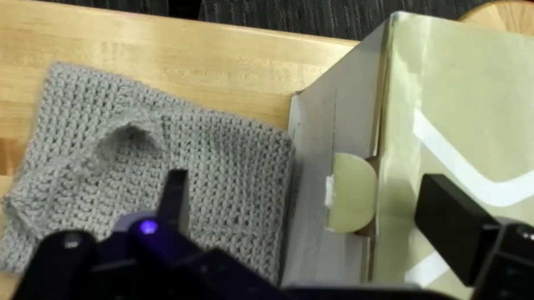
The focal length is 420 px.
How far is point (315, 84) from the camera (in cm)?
27.7
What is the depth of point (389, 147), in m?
0.166
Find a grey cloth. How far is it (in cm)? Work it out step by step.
Pixel: (219, 168)
Opposite edges: (20, 166), (284, 200)
Apparent size = sqrt((284 - 20)^2 + (200 - 166)^2) = 266 px
Physical size: about 18.0 cm
Distance = focal length * physical size / apparent size = 420 * 18.0 / 266 = 28.4 cm
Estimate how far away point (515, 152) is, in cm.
16.9
